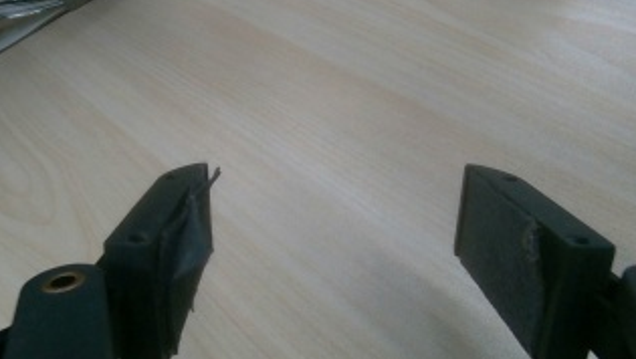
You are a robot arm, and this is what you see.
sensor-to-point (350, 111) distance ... 178 mm.
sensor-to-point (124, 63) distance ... 217 mm.
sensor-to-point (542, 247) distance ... 75 mm.
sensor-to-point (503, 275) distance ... 86 mm.
